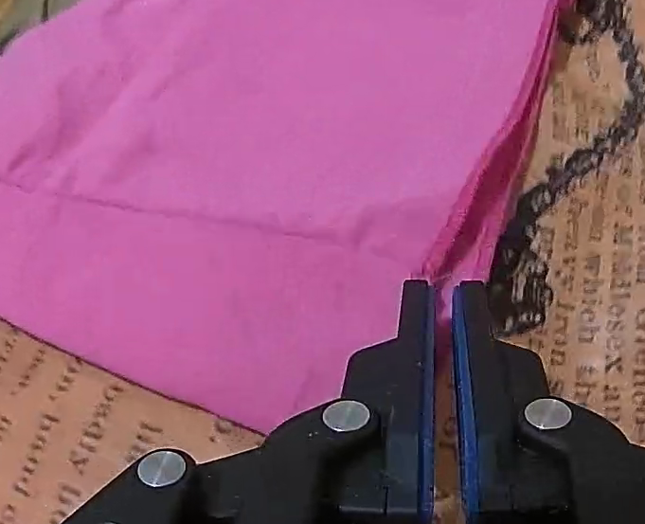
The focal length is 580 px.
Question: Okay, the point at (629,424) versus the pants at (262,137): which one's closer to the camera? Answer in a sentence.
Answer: For the point at (629,424) versus the pants at (262,137), closer to the camera is the point at (629,424).

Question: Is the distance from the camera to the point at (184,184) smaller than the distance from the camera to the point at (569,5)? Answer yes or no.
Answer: Yes

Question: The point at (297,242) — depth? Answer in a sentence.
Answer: In camera coordinates, the point at (297,242) has a depth of 159 mm.

